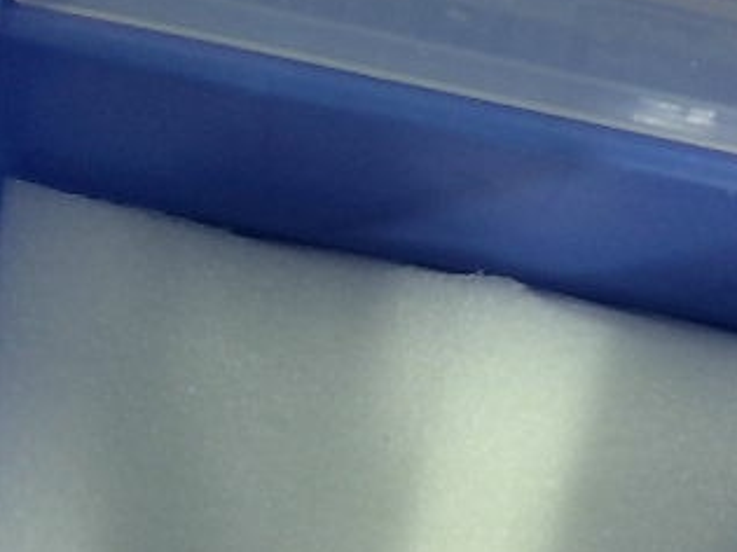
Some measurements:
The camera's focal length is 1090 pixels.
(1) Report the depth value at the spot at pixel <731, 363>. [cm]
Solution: 19.2 cm, roughly.
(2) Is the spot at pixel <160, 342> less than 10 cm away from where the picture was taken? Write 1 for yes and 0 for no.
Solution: 0
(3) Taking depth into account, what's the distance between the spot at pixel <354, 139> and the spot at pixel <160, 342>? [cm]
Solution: About 5.4 cm apart.
